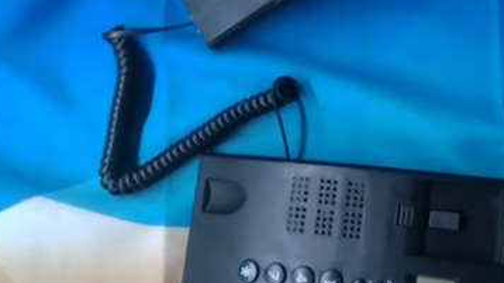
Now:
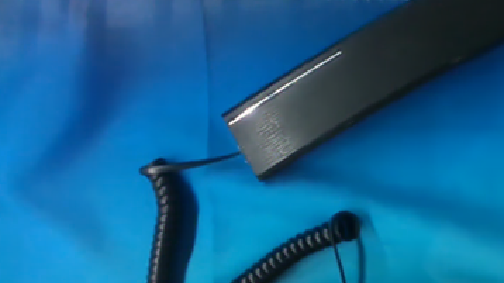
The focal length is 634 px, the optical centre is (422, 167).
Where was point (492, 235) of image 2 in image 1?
[421, 105]
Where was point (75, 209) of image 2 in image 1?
[44, 69]
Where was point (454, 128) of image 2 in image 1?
[390, 8]
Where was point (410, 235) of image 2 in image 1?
[347, 103]
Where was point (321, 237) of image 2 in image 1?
[265, 100]
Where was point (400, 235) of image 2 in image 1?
[338, 103]
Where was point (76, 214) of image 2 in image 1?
[45, 74]
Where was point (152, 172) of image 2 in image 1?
[113, 36]
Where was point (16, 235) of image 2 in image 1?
out of view
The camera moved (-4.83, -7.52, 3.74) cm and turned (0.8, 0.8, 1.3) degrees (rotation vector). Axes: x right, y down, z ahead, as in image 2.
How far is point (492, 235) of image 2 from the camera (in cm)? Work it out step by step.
Match in image 1: (421, 105)
Lens distortion: small
Without the rotation = (421, 105) rotated by (-0.8, -0.8, -1.3) degrees = (411, 114)
Shift in y = 114 - 235 = -121 px
Pixels from centre = 114 - 167 = -53 px
Depth = (focal length * move down - pixels from centre * move ahead) / shift = (634 * (-7.52) - (-53) * 3.74) / (-121) = (-4767.68 - (-198.22)) / (-121) = -4569.46 / (-121) = 37.8 cm
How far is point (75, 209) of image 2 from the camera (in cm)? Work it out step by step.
Match in image 1: (44, 69)
Lens distortion: small
Without the rotation = (44, 69) rotated by (-0.8, -0.8, -1.3) degrees = (31, 86)
Shift in y = 86 - 209 = -123 px
Pixels from centre = 86 - 167 = -81 px
Depth = (focal length * move down - pixels from centre * move ahead) / shift = (634 * (-7.52) - (-81) * 3.74) / (-123) = (-4767.68 - (-302.94)) / (-123) = -4464.74 / (-123) = 36.3 cm
